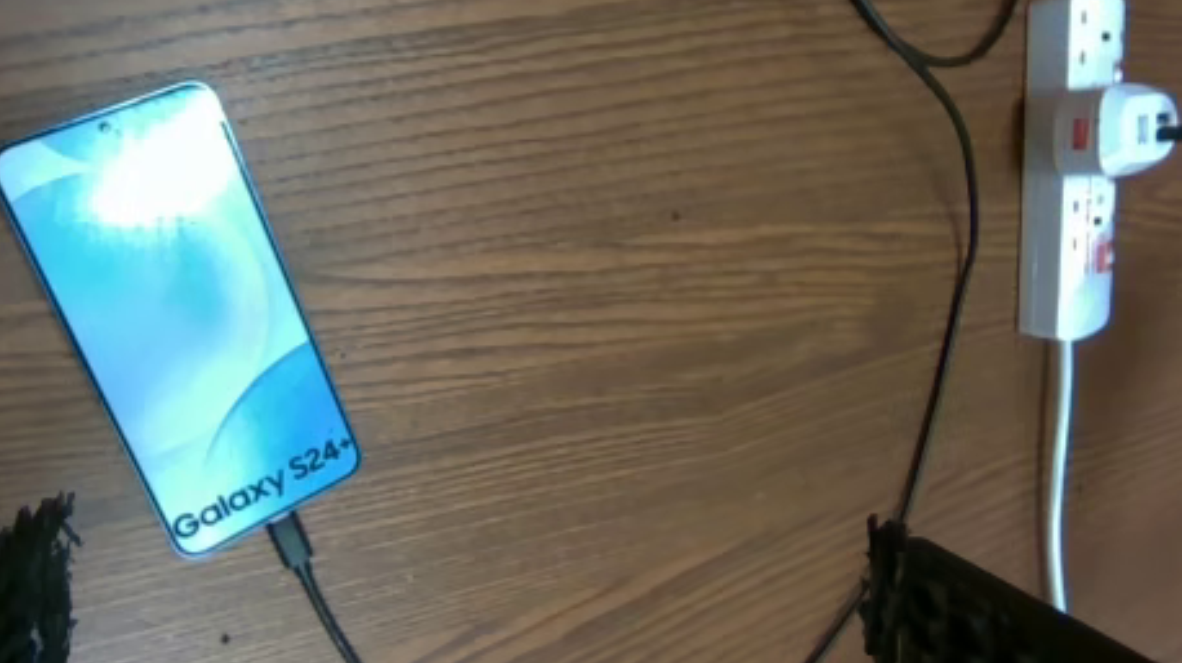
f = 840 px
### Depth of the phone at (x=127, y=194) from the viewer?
Roughly 11.0 inches.

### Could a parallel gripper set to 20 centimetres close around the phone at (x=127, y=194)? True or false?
true

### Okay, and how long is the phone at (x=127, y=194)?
I'd put the phone at (x=127, y=194) at 6.2 inches.

